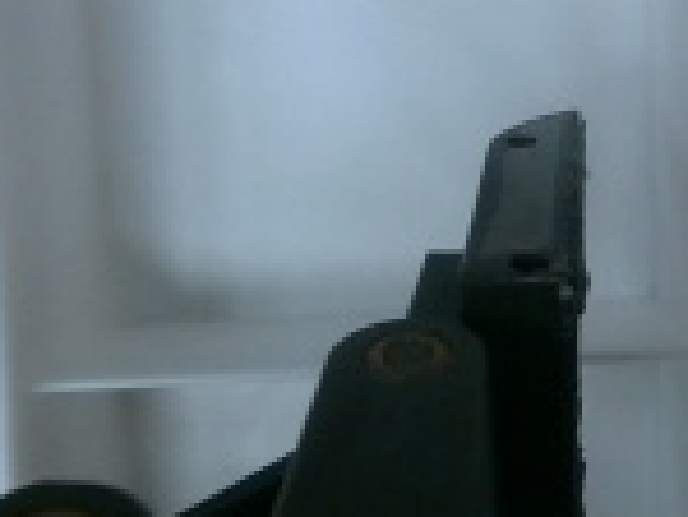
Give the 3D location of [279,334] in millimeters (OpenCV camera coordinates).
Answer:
(-7, 9, 135)

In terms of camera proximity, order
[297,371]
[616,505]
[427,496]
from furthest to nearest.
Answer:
[616,505], [297,371], [427,496]

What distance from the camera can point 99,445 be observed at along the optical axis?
0.420ft

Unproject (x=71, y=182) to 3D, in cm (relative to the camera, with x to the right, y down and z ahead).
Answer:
(-3.2, -1.0, 13.0)

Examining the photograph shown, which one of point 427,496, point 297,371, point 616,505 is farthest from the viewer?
point 616,505

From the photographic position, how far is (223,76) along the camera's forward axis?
13.9 centimetres

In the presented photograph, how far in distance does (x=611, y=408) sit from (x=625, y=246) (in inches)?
0.97

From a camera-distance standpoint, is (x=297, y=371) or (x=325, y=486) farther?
(x=297, y=371)

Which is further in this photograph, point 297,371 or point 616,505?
point 616,505

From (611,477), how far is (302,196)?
5.9cm

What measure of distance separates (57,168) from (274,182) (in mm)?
27

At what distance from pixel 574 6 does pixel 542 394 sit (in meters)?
0.072

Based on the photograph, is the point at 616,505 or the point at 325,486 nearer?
the point at 325,486

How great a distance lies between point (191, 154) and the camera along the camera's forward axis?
14.2 cm

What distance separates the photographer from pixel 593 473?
0.143m

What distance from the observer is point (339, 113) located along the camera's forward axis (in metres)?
0.138

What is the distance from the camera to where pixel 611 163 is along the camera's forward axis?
0.134 metres

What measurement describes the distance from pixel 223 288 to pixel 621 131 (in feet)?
0.190

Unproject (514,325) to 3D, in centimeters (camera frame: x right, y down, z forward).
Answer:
(1.3, 0.5, 7.5)

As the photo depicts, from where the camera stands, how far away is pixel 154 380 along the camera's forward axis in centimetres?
12.1

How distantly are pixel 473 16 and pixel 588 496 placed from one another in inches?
2.75

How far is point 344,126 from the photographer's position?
0.138m

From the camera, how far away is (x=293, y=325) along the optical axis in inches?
5.35
